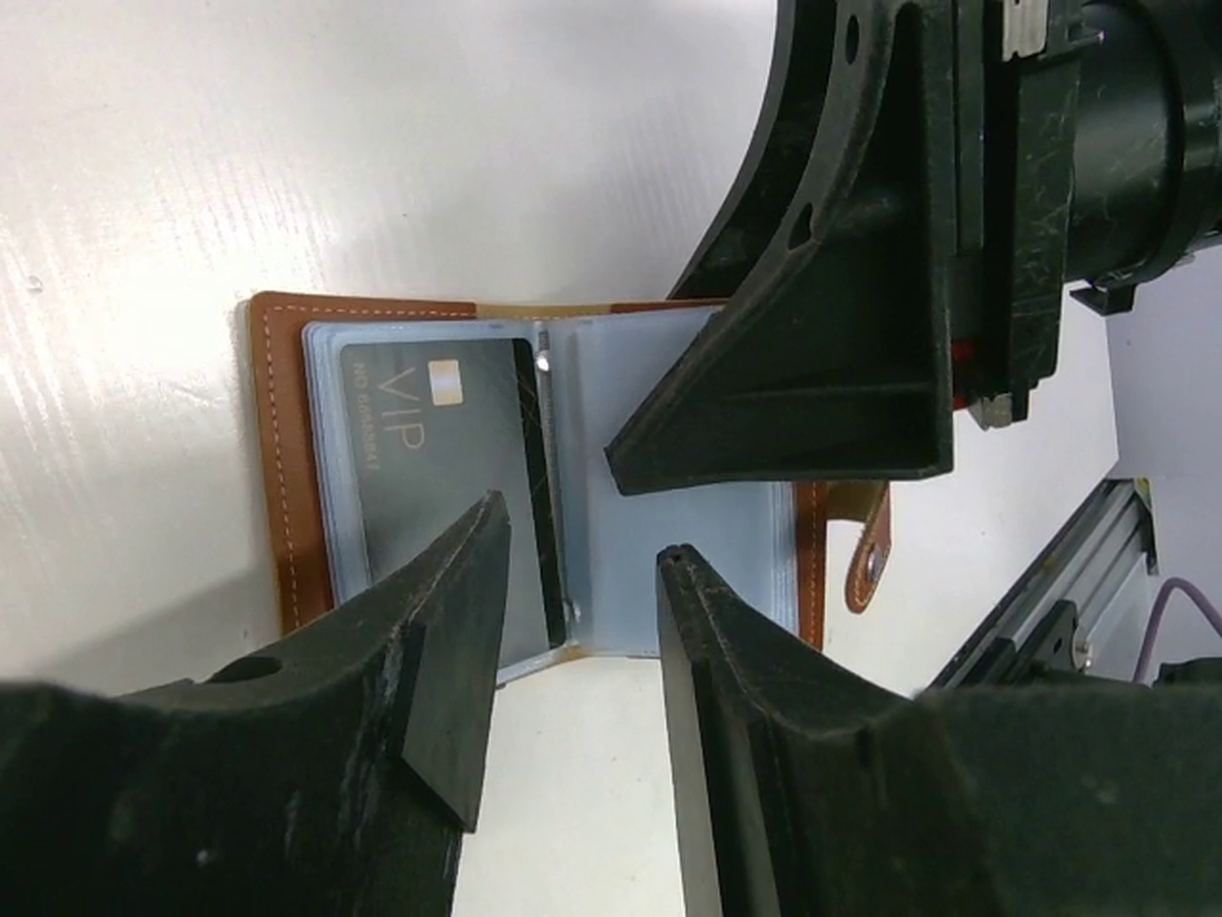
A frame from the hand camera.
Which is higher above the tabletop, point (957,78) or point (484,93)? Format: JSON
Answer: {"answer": "point (957,78)"}
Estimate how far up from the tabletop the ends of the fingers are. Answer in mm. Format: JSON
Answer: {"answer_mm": 61}
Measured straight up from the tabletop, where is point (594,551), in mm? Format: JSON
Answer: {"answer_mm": 21}
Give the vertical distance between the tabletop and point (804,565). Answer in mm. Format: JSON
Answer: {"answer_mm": 63}
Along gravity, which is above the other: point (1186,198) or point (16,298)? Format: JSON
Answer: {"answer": "point (1186,198)"}
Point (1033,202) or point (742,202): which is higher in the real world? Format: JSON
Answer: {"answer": "point (1033,202)"}
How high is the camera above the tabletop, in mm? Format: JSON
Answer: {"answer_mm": 176}
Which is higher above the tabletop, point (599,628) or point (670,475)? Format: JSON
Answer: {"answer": "point (670,475)"}
